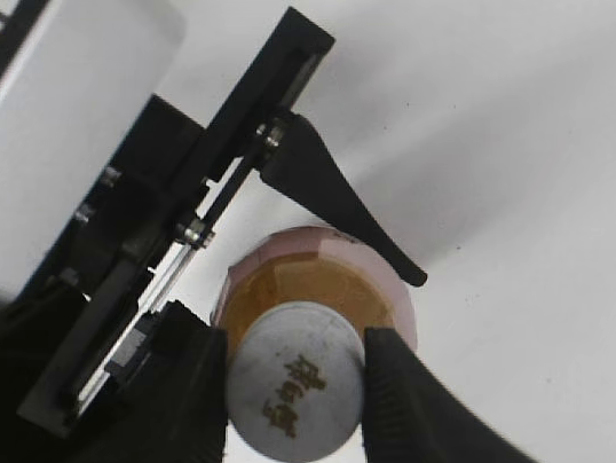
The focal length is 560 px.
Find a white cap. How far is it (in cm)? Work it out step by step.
Location: (295, 369)
Edge pixels: (292, 462), (297, 302)
Apparent size = √((297 - 292)² + (462 - 302)²) = 160 px
Actual size ≈ 3.2 cm
Depth = focal length × actual size / apparent size = 560 × 3.2 / 160 = 11.2 cm
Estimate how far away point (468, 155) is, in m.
0.318
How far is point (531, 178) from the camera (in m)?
0.318
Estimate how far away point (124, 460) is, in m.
0.074
